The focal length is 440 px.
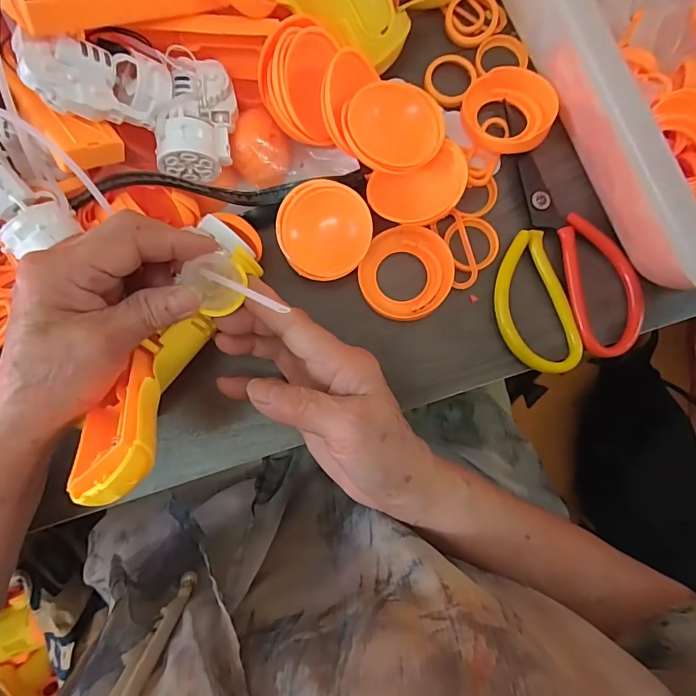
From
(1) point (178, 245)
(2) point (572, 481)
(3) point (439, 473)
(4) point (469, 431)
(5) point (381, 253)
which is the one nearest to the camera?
(1) point (178, 245)

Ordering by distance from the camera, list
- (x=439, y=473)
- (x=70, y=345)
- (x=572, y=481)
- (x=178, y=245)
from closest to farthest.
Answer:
(x=70, y=345)
(x=178, y=245)
(x=439, y=473)
(x=572, y=481)

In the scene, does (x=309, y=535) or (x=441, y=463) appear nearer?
(x=441, y=463)

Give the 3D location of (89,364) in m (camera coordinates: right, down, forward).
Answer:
(-0.113, 0.007, 0.191)

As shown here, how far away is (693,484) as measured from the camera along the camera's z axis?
48.6 cm

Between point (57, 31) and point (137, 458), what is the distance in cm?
20.0

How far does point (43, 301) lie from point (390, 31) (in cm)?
24.5

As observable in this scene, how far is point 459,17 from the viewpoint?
302 millimetres

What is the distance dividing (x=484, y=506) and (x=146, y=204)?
0.899 feet

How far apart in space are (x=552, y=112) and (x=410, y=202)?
0.349ft

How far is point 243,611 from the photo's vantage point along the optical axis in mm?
226

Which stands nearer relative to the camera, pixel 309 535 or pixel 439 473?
pixel 439 473

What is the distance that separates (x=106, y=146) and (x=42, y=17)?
0.055m

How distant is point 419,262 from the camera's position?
284 millimetres

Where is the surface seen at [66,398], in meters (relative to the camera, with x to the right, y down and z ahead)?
(-0.124, 0.022, 0.192)

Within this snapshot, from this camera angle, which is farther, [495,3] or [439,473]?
[495,3]

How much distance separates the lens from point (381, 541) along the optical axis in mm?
242

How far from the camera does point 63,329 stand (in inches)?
7.32

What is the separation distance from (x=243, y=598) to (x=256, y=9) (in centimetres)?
33.1

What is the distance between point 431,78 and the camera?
29.8 cm

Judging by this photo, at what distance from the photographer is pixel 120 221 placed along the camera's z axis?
0.696 feet

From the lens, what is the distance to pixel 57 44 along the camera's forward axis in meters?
0.208

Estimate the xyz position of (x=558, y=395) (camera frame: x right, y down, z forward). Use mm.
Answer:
(257, 59, 531)
